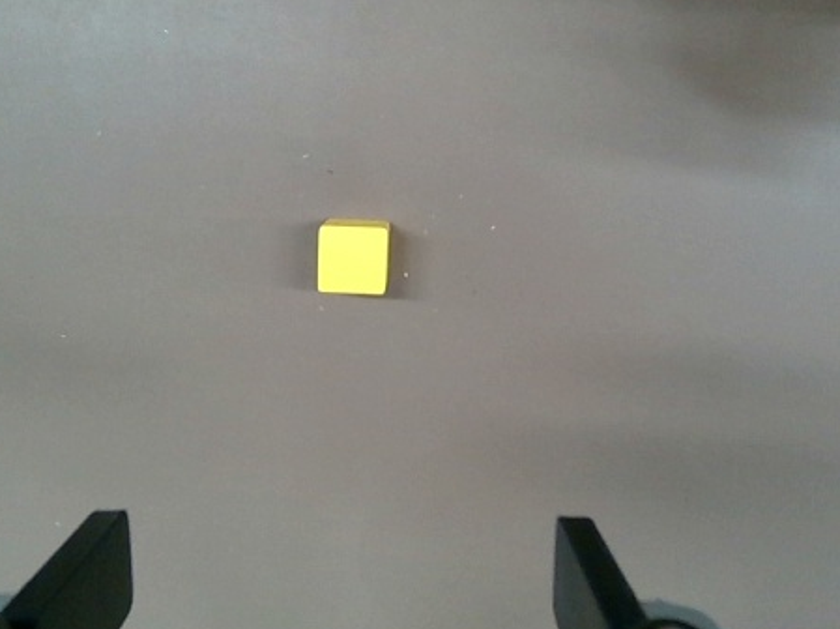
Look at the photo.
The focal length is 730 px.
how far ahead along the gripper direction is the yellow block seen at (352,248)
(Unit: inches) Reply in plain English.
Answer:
Along the tool axis, the yellow block seen at (352,248) sits beyond the tool tip by 14in.
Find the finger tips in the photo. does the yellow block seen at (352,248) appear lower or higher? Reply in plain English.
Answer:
In the photo, the yellow block seen at (352,248) appears higher than the finger tips.
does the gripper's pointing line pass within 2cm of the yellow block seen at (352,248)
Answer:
no
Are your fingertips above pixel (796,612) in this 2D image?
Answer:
Yes.
